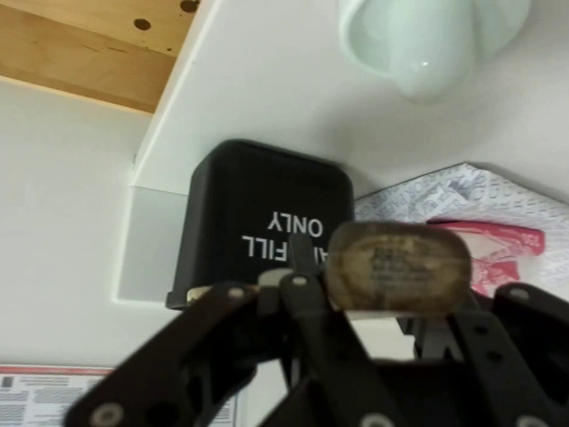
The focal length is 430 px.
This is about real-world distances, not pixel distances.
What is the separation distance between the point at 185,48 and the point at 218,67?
0.039m

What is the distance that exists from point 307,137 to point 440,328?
335 mm

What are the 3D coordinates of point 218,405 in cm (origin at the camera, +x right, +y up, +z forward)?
(-1.7, -4.9, 11.0)

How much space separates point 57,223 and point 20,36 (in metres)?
0.221

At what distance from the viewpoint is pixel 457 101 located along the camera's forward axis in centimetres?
35.1

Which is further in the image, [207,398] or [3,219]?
[3,219]

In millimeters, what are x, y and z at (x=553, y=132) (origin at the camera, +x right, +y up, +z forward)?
(233, 70, 388)

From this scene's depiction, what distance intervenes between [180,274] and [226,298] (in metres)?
0.325

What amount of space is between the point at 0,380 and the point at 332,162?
44.0cm

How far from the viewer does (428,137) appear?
0.410m

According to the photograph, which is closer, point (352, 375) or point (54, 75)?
point (352, 375)

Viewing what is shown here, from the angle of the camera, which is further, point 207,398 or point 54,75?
point 54,75

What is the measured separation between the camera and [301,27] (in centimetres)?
28.4

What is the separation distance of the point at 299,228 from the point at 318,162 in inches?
3.20

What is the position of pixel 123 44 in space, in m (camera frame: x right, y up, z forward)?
(-0.204, 0.214, 0.543)

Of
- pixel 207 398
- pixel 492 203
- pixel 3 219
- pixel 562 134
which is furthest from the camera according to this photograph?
pixel 3 219

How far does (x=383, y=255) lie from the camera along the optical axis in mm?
107

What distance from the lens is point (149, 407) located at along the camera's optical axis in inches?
3.17

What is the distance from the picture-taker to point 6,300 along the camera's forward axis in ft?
1.621

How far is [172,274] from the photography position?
22.22 inches

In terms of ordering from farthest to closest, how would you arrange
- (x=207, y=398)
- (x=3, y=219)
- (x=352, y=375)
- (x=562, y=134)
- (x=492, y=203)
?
1. (x=3, y=219)
2. (x=492, y=203)
3. (x=562, y=134)
4. (x=207, y=398)
5. (x=352, y=375)

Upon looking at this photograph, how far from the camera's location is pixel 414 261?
0.106m

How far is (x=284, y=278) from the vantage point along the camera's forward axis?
5.09 inches
